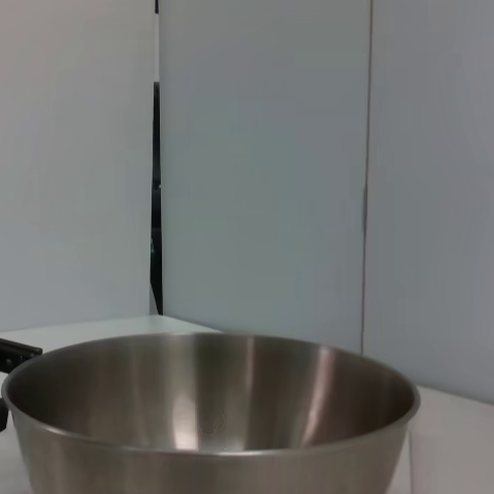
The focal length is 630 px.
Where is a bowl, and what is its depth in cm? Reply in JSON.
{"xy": [209, 420], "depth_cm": 44.3}
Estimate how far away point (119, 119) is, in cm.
99.2
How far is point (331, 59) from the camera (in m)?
0.73
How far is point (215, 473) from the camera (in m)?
0.26
